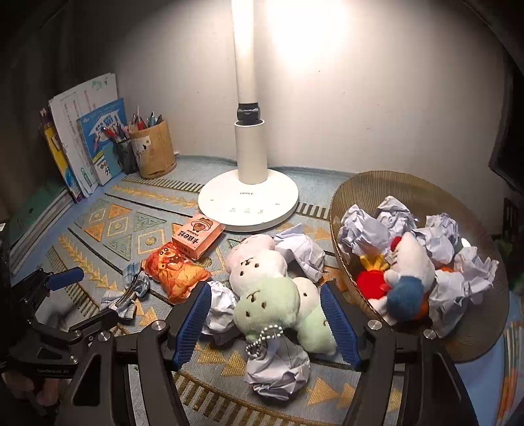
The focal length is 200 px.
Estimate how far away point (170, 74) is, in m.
0.302
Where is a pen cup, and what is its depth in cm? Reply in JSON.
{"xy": [151, 144], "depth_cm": 35.1}
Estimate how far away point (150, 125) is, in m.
0.334
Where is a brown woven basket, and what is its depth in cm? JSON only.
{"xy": [426, 202], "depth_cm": 24.3}
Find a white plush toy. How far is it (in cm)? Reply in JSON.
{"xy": [268, 263], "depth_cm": 15.6}
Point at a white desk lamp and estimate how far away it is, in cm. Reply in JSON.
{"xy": [248, 199], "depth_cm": 30.0}
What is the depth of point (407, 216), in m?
0.210
